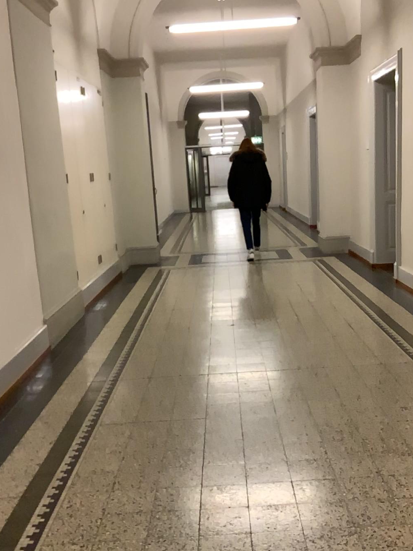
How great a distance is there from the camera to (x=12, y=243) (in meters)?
4.73

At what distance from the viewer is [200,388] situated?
4.16 metres

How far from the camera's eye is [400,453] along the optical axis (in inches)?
120

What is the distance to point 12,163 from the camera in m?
4.87

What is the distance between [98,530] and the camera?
2594mm

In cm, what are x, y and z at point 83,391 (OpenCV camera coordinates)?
(-78, 74, 417)

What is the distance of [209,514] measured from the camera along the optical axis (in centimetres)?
265

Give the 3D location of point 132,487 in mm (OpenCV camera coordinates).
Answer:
(-331, 949, 2936)

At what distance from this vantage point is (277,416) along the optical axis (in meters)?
3.61

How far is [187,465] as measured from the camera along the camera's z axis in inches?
122

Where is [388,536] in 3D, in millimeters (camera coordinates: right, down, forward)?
(673, 966, 2391)

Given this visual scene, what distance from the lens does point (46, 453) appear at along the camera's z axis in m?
3.32
